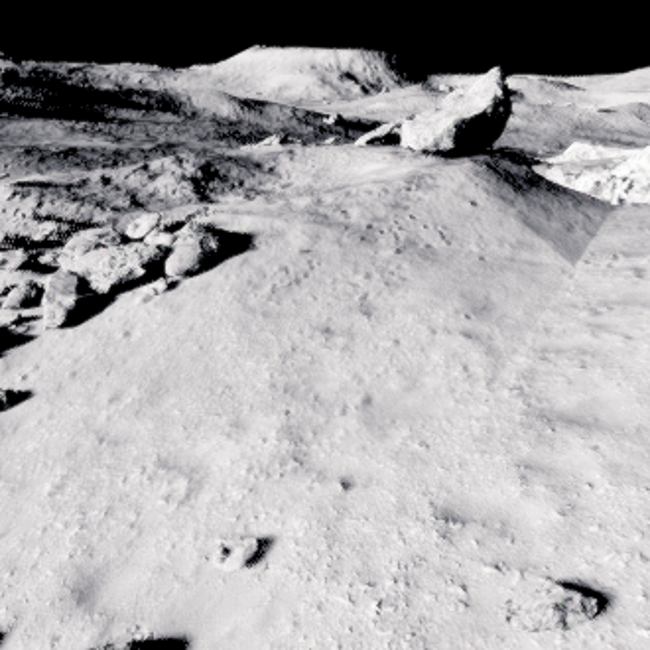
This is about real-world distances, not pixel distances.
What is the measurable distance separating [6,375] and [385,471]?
342 inches

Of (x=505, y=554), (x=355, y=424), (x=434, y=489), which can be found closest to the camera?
(x=505, y=554)

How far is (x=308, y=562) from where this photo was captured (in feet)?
21.1

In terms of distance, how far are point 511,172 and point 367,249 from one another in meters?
7.29

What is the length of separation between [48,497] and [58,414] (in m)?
2.26

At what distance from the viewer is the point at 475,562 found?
5.92m

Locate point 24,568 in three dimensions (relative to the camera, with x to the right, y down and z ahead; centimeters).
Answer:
(-357, 288, 746)

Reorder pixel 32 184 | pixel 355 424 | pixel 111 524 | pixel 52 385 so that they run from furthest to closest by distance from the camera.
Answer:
pixel 32 184 → pixel 52 385 → pixel 355 424 → pixel 111 524

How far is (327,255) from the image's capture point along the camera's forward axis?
1508 centimetres

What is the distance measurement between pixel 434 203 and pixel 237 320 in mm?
7063

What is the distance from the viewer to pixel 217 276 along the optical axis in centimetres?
1458

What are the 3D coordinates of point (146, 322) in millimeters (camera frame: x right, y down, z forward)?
(-3831, -68, 13478)

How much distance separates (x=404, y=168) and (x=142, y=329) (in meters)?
13.3

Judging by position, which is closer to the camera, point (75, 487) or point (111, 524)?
point (111, 524)

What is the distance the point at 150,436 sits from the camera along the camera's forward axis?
9.69 metres

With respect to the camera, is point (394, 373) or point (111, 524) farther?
point (394, 373)

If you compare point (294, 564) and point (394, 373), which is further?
point (394, 373)

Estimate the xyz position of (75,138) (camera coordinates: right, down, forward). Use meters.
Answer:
(-27.69, -20.68, 69.53)

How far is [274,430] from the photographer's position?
29.3 ft

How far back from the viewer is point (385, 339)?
11.1 metres

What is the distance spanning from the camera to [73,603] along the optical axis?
6.68 metres

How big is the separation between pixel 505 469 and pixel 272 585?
2874mm

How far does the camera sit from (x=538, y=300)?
12.0m
